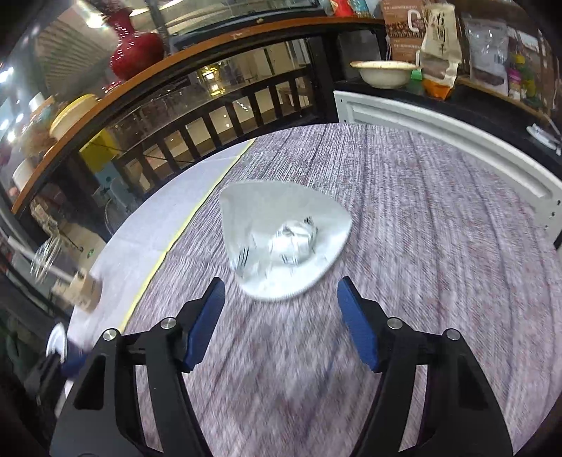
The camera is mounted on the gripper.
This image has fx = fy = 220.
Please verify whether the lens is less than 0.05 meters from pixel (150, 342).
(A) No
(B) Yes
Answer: A
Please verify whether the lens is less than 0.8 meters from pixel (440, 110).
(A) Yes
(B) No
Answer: A
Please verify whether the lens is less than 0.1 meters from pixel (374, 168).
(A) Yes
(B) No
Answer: B
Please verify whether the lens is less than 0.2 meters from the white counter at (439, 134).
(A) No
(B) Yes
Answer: A
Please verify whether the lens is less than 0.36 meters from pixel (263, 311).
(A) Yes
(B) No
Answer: A
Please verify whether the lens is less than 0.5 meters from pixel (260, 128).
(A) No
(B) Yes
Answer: A
